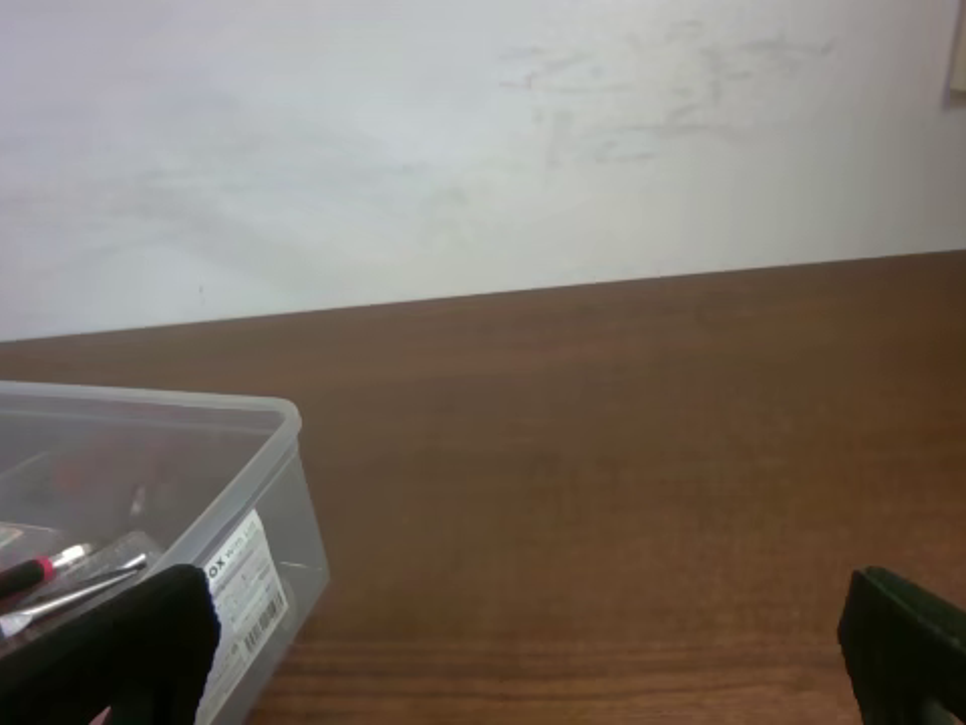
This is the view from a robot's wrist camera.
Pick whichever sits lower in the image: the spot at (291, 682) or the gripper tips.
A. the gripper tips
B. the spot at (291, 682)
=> B. the spot at (291, 682)
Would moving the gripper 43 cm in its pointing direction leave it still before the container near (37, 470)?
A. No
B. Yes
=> A. No
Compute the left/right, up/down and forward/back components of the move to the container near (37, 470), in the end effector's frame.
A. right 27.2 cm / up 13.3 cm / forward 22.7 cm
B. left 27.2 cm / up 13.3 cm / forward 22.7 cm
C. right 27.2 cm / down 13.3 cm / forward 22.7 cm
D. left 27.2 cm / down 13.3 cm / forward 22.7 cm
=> D. left 27.2 cm / down 13.3 cm / forward 22.7 cm
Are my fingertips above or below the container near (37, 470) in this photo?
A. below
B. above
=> A. below
